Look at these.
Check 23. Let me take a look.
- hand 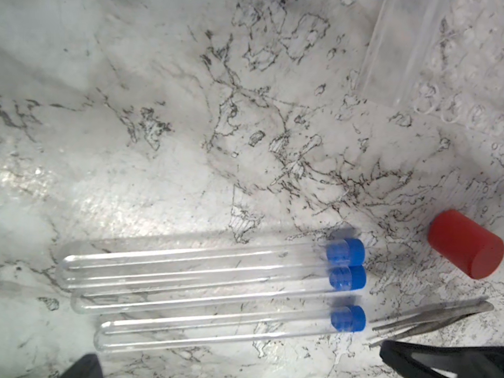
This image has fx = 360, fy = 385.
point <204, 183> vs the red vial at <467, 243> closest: Point <204, 183>
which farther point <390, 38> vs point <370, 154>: Point <370, 154>
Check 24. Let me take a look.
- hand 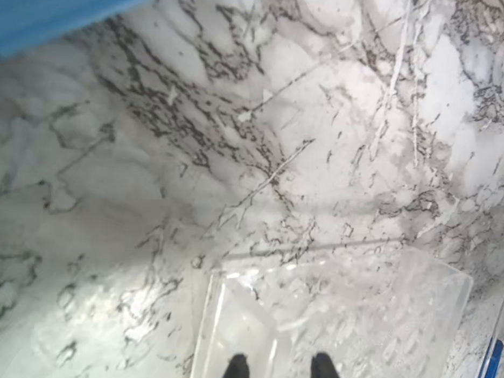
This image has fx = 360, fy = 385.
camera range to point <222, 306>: 5 inches
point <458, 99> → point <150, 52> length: 7 inches
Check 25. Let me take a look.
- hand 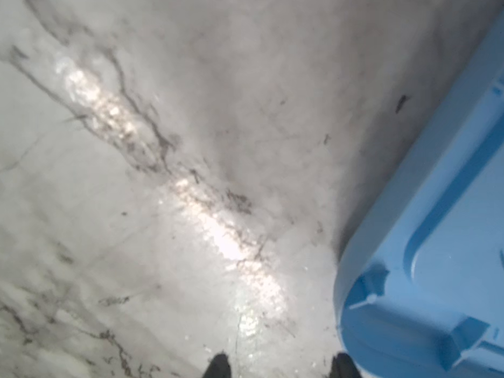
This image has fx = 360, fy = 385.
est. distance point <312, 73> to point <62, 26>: 2 inches
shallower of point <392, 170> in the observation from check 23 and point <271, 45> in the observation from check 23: Point <271, 45> in the observation from check 23
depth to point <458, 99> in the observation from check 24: 7 inches
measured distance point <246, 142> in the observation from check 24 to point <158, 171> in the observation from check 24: 1 inch
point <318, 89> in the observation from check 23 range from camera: 7 inches
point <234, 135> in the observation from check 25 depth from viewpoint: 4 inches
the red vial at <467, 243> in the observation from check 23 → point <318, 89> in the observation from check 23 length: 5 inches
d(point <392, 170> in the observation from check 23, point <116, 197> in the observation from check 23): 6 inches
